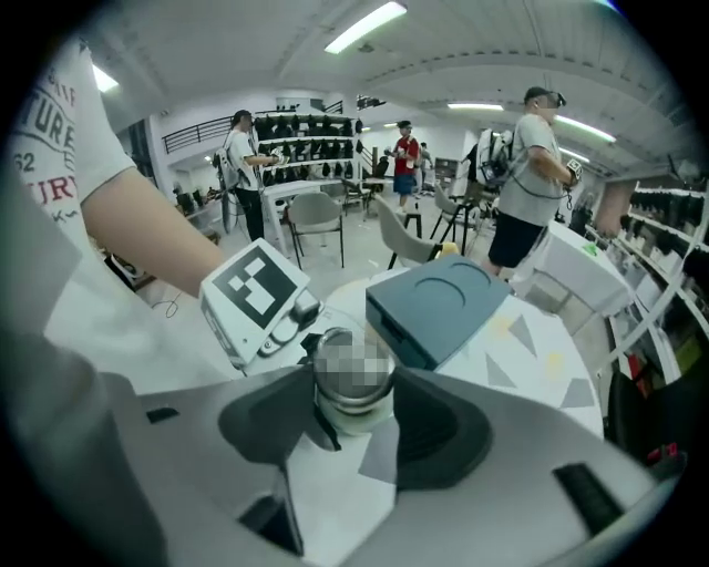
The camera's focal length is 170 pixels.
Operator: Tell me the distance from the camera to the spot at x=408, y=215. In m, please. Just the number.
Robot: 1.092
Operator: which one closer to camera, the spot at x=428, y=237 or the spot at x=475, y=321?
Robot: spot at x=475, y=321
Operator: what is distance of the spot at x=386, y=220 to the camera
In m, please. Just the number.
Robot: 0.830
